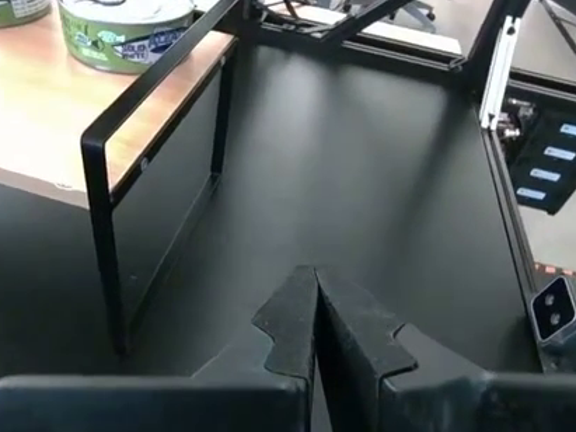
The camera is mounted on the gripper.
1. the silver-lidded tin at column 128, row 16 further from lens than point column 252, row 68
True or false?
false
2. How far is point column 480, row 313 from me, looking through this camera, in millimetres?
381 millimetres
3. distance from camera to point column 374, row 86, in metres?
0.633 metres
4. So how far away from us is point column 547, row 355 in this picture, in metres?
0.357 metres
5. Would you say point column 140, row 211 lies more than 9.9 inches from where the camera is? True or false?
true
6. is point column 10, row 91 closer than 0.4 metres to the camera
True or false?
true
